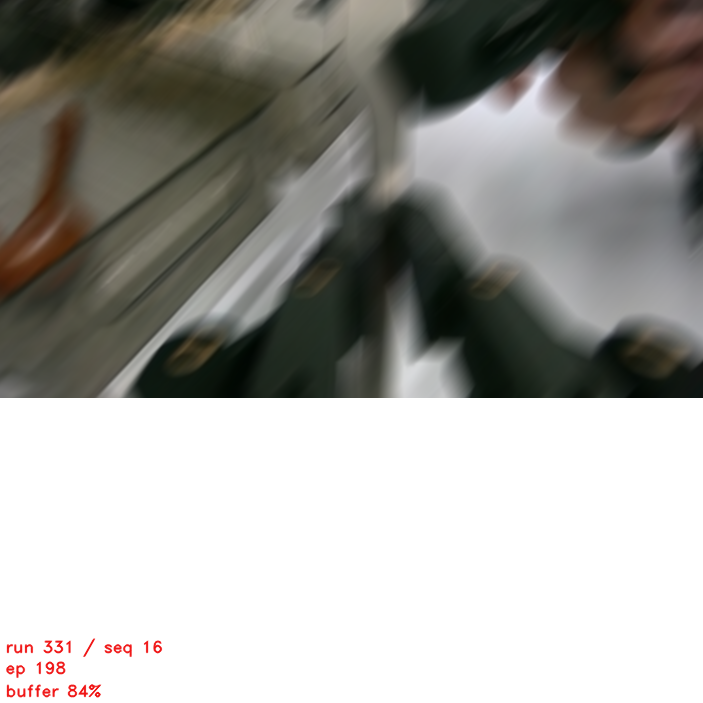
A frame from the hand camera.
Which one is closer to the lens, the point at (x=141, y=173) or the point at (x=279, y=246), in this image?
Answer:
The point at (x=279, y=246).
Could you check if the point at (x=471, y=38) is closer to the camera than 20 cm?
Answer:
Yes.
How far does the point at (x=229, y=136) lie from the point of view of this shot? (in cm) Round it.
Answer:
17 cm.
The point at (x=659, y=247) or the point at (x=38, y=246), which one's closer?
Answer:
The point at (x=38, y=246).
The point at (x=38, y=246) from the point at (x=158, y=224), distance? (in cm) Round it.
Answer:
9 cm.
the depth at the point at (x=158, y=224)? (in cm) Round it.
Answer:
15 cm.
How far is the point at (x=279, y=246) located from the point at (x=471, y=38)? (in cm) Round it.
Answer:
16 cm.
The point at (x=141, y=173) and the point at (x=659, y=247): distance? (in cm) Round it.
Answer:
35 cm.
